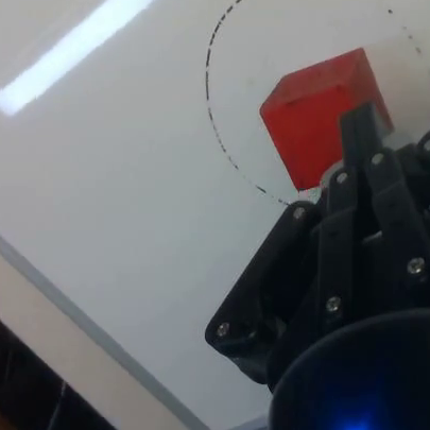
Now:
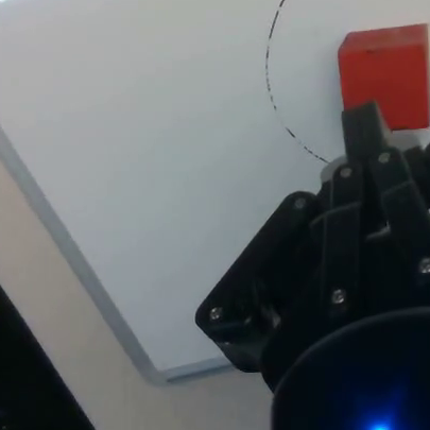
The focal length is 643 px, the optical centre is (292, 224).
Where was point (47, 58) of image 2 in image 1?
[16, 165]
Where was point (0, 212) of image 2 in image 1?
[28, 311]
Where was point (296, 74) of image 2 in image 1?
[247, 129]
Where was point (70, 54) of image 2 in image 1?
[34, 157]
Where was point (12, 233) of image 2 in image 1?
[44, 327]
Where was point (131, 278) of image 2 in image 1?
[161, 352]
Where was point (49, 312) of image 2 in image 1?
[101, 393]
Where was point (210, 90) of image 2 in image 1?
[170, 163]
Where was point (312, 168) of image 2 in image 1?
hidden
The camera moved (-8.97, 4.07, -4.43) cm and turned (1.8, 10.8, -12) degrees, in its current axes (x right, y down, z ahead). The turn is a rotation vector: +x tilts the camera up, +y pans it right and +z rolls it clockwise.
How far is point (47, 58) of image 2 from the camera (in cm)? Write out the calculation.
In image 1: (16, 165)
Lens distortion: small
With the camera's turn undone = (16, 165) rotated by (-1.8, -10.8, 12) degrees = (-121, 105)
Shift in x = -121 - 47 = -168 px
Pixels from centre = -121 - 292 = -413 px
Depth = (focal length · move right - pixels from centre · move ahead) / shift = (643 · (-8.97) - (-413) · (-4.43)) / (-168) = (-5767.71 - 1829.59) / (-168) = -7597.3 / (-168) = 45.2 cm
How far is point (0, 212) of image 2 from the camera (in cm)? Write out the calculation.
In image 1: (28, 311)
Lens distortion: small
With the camera's turn undone = (28, 311) rotated by (-1.8, -10.8, 12) degrees = (-145, 265)
Shift in x = -145 - 0 = -145 px
Pixels from centre = -145 - 292 = -437 px
Depth = (focal length · move right - pixels from centre · move ahead) / shift = (643 · (-8.97) - (-437) · (-4.43)) / (-145) = (-5767.71 - 1935.91) / (-145) = -7703.62 / (-145) = 53.1 cm
